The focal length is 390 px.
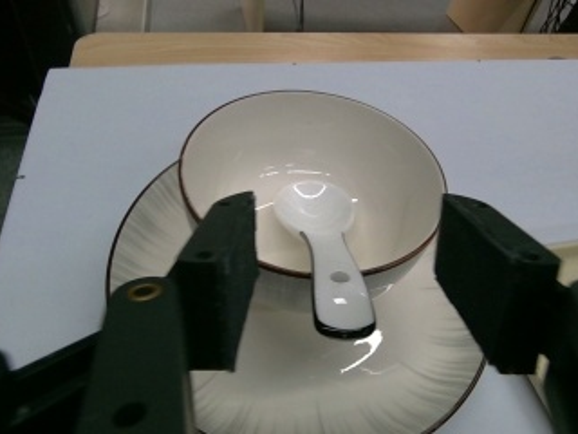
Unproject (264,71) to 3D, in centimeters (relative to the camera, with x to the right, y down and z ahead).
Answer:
(-2.1, -12.7, 34.3)

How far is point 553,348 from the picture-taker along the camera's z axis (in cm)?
7.0

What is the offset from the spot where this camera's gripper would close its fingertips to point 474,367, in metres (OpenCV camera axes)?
(0.062, 0.061, 0.049)

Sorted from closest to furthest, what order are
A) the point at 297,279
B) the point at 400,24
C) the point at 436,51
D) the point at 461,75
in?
the point at 297,279 → the point at 461,75 → the point at 436,51 → the point at 400,24

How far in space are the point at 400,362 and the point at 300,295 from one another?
77mm

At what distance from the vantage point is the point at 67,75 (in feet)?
1.035

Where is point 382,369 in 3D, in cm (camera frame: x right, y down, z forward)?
(4.4, 7.2, 18.1)

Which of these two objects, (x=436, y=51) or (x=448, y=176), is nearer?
(x=448, y=176)

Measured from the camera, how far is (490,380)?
0.188 meters

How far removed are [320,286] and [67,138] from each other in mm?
233

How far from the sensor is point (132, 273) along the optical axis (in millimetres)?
185

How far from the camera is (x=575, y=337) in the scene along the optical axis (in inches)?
2.48

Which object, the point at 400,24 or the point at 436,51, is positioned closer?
the point at 436,51

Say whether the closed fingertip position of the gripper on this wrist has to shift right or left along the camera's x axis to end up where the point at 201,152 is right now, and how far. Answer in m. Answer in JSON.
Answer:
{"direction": "left", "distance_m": 0.055}

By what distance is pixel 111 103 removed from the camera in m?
0.297

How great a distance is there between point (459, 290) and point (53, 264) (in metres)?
0.204

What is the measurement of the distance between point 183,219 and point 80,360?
0.520 feet

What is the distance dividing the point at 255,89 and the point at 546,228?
0.241 metres

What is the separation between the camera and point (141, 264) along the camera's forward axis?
19.1 cm

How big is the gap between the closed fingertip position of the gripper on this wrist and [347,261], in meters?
0.025

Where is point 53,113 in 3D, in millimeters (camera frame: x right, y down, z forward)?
(-168, -74, 287)

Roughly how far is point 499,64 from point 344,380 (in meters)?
0.379

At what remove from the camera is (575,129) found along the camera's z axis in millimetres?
337

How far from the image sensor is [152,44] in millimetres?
396

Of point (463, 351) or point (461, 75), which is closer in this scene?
point (463, 351)

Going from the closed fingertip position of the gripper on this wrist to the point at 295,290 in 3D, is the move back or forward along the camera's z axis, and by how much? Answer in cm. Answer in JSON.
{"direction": "forward", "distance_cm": 2.6}

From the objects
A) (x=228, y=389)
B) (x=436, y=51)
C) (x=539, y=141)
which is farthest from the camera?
(x=436, y=51)
